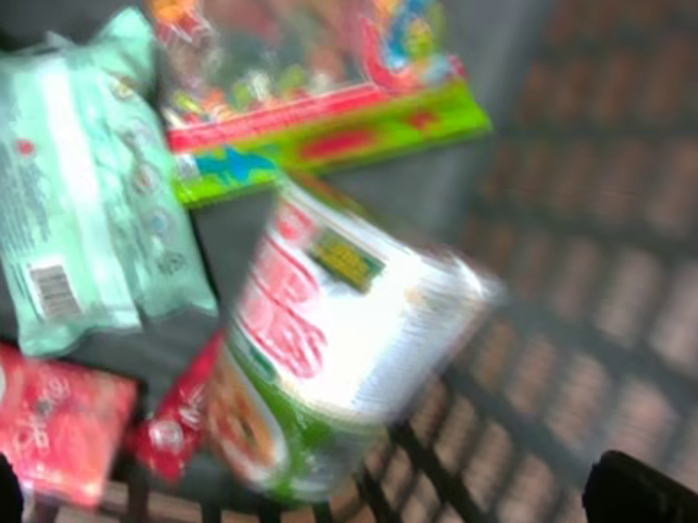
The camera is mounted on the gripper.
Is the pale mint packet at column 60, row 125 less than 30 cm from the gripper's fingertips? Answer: yes
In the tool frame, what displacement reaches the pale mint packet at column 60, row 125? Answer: left 9.3 cm, up 3.0 cm, forward 14.8 cm
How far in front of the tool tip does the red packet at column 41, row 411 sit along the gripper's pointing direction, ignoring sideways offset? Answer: 11.2 cm
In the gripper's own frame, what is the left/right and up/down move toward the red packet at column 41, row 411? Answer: left 10.7 cm, down 7.6 cm
